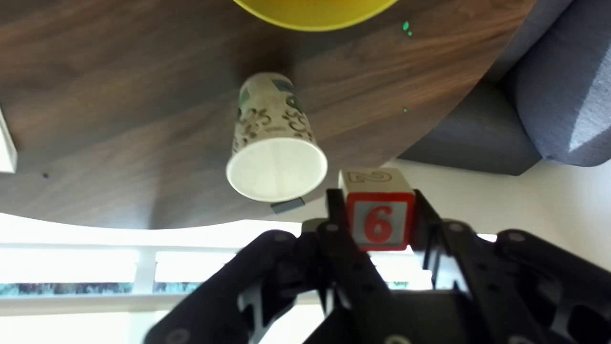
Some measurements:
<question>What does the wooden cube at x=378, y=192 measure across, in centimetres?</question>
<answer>It measures about 2.9 cm.</answer>
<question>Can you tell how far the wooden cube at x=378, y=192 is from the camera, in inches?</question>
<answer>Looks like 5.8 in.</answer>
